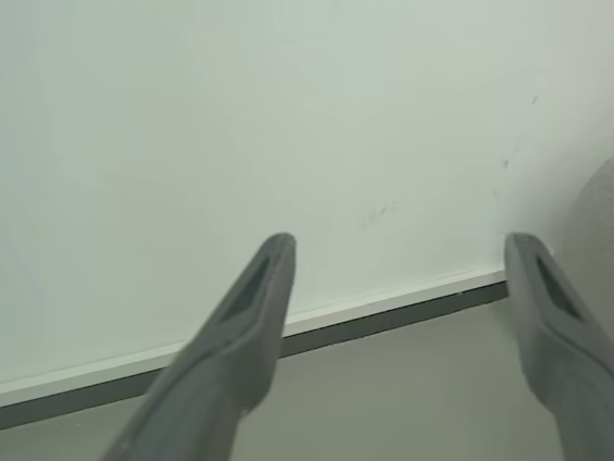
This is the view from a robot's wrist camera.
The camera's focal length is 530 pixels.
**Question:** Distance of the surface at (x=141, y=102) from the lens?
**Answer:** The surface at (x=141, y=102) has a depth from the camera of 54.7 cm.

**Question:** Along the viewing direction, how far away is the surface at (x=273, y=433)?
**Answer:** Looking through the camera, the surface at (x=273, y=433) is about 67.9 cm away.

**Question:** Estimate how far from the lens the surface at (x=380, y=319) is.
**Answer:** Measured from the camera, the surface at (x=380, y=319) is 79.1 cm away.

